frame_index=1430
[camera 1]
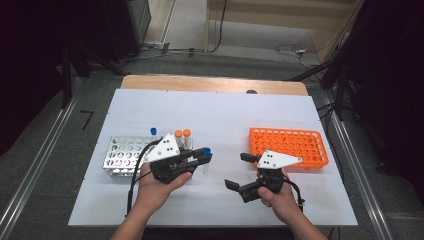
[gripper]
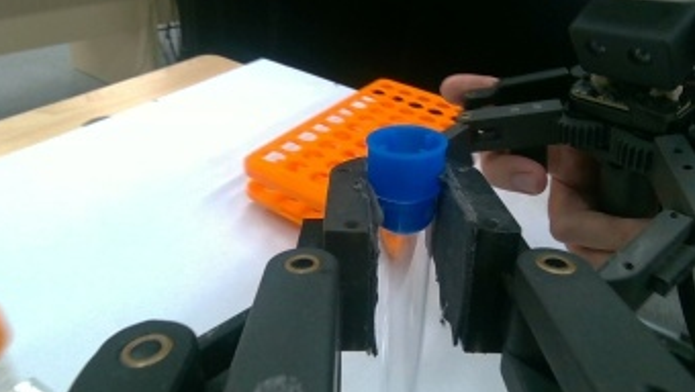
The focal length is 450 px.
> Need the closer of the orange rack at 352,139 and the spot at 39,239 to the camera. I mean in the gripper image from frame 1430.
the spot at 39,239
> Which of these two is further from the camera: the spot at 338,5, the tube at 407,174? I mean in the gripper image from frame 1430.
the spot at 338,5
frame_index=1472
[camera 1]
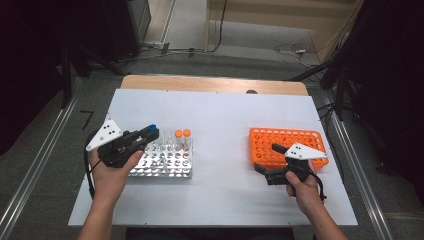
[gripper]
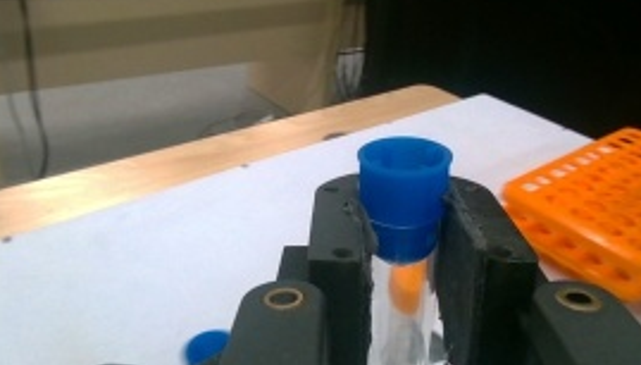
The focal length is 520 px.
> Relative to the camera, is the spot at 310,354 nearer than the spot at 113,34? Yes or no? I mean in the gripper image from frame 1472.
yes
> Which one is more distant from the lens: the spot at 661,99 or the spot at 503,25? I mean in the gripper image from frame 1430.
the spot at 503,25
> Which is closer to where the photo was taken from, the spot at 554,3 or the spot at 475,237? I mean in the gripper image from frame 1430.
the spot at 475,237
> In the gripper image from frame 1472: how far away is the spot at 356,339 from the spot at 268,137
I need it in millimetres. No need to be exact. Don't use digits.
five hundred twenty-two millimetres
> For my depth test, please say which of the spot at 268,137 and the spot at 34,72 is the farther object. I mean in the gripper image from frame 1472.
the spot at 34,72
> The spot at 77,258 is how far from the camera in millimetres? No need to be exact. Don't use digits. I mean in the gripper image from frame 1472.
three hundred sixty-one millimetres
